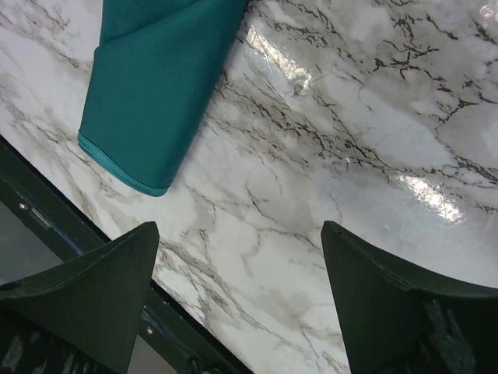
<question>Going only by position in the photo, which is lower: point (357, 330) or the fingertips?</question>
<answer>point (357, 330)</answer>
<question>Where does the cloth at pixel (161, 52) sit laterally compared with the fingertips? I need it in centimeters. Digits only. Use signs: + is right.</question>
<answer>-4</answer>
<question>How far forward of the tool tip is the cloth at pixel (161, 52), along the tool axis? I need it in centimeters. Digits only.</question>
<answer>9</answer>
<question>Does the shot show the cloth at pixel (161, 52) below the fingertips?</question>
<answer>no</answer>
